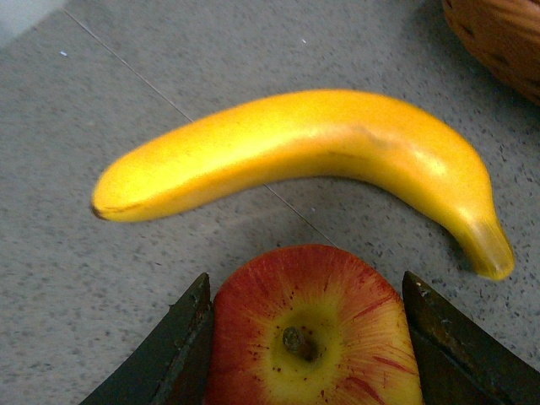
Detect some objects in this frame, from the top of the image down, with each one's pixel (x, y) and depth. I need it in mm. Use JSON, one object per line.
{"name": "brown wicker basket", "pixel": [504, 35], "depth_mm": 141}
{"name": "yellow banana", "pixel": [393, 145], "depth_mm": 140}

